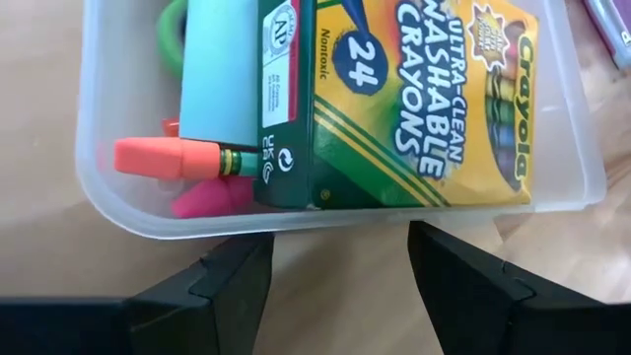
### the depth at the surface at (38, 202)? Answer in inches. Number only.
3.3

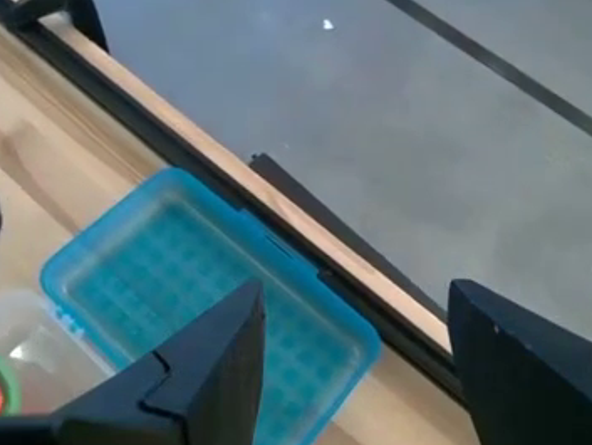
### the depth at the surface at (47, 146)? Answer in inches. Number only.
18.1

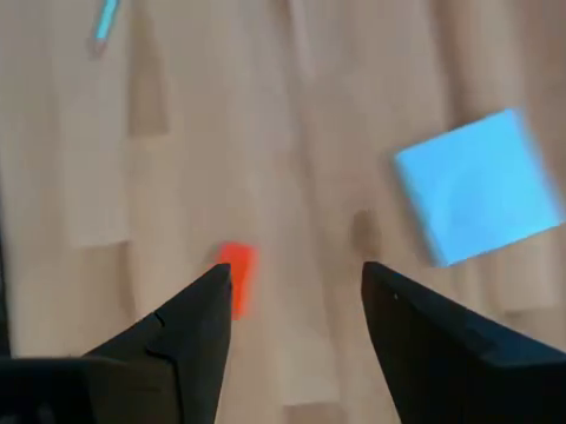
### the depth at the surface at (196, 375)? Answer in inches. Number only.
2.7

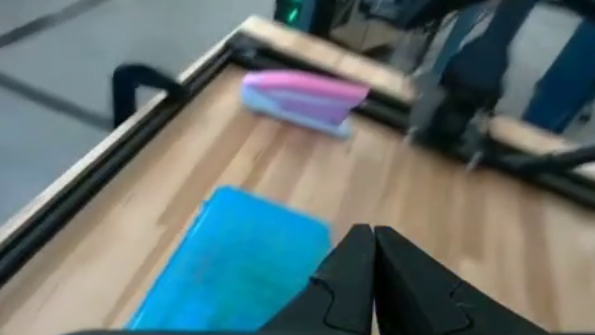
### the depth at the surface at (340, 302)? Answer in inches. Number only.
2.6

